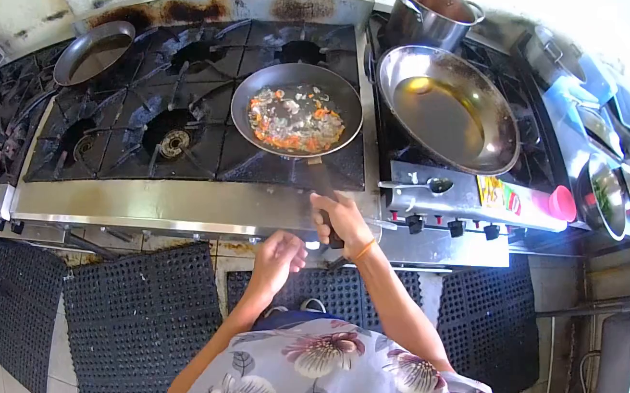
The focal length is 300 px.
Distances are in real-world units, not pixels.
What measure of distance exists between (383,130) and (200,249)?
1.025 m

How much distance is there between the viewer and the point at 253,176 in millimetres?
603

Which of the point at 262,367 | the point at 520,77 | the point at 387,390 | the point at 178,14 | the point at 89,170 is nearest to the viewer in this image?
the point at 387,390

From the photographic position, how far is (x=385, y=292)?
0.369 meters

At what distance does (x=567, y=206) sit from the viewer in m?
0.629

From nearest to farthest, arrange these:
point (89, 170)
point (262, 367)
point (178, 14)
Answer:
point (262, 367), point (89, 170), point (178, 14)

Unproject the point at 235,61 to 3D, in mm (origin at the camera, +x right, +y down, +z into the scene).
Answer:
(-207, -374, 727)

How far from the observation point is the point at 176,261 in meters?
1.276

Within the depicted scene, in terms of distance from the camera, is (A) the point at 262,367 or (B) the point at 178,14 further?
(B) the point at 178,14

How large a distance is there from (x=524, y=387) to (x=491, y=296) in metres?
0.831

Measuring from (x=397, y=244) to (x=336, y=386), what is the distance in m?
0.792

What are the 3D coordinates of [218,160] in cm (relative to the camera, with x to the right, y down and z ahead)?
(-20.3, -8.2, 61.1)

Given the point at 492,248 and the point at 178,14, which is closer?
the point at 178,14

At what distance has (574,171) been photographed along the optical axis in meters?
0.760

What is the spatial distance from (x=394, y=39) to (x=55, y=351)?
84.75 inches

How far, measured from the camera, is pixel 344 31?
30.86 inches

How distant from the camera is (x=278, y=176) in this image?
60.6 cm

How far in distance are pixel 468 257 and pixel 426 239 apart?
18.2cm

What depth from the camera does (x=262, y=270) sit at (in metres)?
0.388

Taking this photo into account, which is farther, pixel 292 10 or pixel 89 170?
pixel 292 10

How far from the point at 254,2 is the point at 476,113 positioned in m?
0.695

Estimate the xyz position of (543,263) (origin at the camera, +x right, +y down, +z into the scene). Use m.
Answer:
(1.475, 0.362, 1.445)

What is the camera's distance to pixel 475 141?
2.181 feet
